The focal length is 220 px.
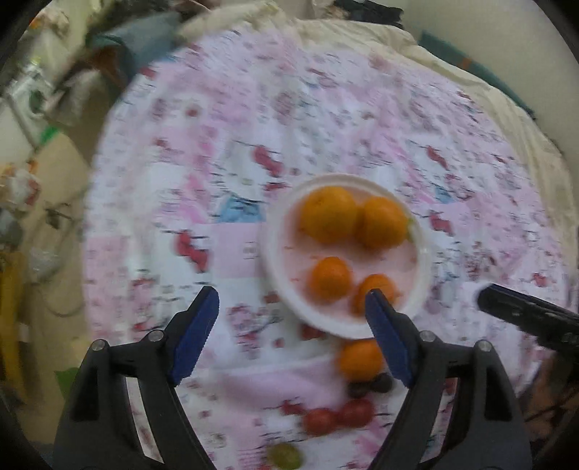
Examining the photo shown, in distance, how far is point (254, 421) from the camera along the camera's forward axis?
0.145 m

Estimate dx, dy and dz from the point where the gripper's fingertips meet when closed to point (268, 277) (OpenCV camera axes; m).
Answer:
(-0.022, 0.009, 0.086)

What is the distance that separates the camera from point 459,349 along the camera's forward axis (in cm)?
5.7

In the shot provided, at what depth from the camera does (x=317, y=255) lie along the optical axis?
0.244 meters

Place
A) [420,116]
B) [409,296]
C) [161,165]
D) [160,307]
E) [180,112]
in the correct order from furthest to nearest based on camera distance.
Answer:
1. [420,116]
2. [180,112]
3. [161,165]
4. [409,296]
5. [160,307]

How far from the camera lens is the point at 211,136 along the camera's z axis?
0.288 metres

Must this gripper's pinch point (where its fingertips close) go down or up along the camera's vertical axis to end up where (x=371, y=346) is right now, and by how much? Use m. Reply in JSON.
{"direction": "down", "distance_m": 0.071}

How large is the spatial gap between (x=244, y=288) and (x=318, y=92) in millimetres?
402

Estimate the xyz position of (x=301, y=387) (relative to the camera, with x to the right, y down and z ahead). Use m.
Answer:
(0.011, 0.146, 0.172)

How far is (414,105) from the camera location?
37.5cm

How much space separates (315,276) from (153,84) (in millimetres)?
391

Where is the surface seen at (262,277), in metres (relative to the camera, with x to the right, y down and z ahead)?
(-0.027, 0.045, 0.215)

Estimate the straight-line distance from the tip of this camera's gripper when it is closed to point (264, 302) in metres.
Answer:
0.086

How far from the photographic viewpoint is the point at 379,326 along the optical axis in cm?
9.1

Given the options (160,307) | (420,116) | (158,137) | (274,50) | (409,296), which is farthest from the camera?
(274,50)

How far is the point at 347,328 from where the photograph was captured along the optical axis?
0.609ft

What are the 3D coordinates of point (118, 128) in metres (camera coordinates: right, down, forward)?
(-0.261, -0.157, 0.234)

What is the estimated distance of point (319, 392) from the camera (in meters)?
0.172

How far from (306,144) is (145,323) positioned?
29.8 centimetres

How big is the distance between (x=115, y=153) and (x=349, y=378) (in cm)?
40.7

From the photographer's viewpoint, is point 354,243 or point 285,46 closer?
point 354,243

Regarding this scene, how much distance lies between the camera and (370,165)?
31.2 centimetres

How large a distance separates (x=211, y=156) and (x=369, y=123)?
0.272 meters

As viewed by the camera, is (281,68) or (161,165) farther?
(281,68)

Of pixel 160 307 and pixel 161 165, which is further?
pixel 161 165

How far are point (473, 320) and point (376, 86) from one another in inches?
19.78

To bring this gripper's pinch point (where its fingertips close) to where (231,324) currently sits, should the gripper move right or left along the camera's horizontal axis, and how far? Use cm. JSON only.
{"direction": "left", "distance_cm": 5.4}
